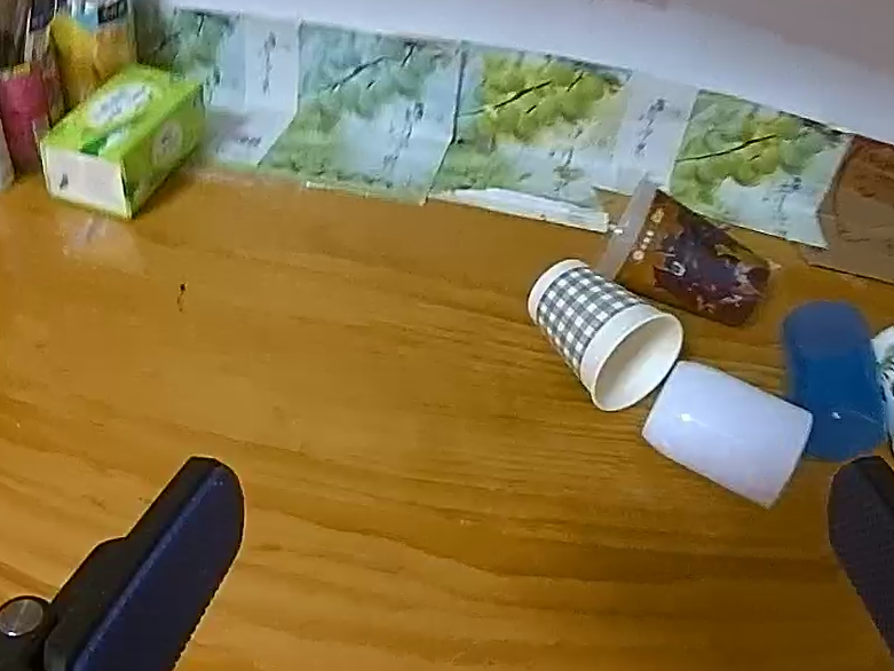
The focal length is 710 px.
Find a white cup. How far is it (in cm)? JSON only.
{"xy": [726, 431], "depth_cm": 37.7}
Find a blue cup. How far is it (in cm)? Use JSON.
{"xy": [833, 372], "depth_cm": 42.4}
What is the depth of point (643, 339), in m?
0.425
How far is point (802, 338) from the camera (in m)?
0.453
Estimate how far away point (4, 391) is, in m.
0.351
